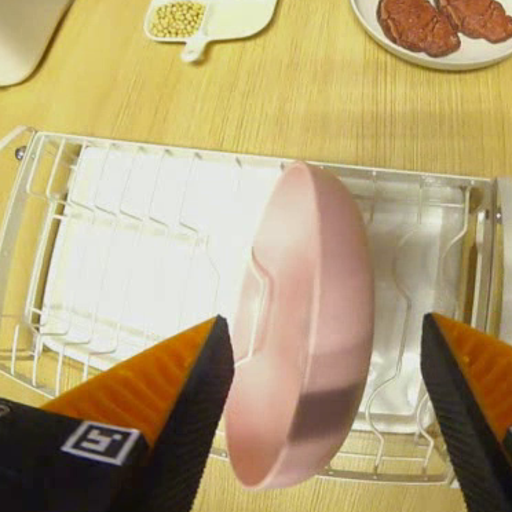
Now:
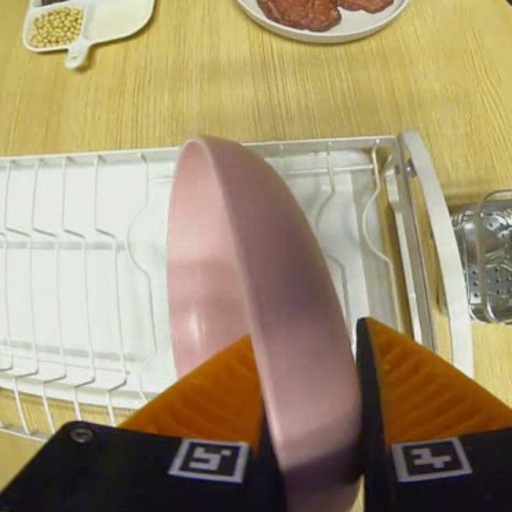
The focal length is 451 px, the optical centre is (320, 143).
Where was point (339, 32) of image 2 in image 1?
[456, 59]
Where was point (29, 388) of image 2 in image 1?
[75, 354]
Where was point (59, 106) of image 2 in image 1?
[171, 96]
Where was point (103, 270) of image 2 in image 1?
[178, 261]
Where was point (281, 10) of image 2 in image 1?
[400, 29]
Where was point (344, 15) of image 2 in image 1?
[464, 42]
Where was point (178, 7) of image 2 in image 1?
[298, 14]
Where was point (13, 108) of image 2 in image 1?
[124, 93]
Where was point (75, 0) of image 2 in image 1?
out of view
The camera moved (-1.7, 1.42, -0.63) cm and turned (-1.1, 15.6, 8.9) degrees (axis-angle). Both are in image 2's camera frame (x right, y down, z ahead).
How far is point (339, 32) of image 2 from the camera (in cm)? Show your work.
In image 1: (456, 59)
Lens distortion: too large to triangulate
Depth by eye ≈ 42.6 cm
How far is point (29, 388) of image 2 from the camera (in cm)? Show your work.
In image 1: (75, 354)
Lens distortion: too large to triangulate
Depth by eye ≈ 26.0 cm
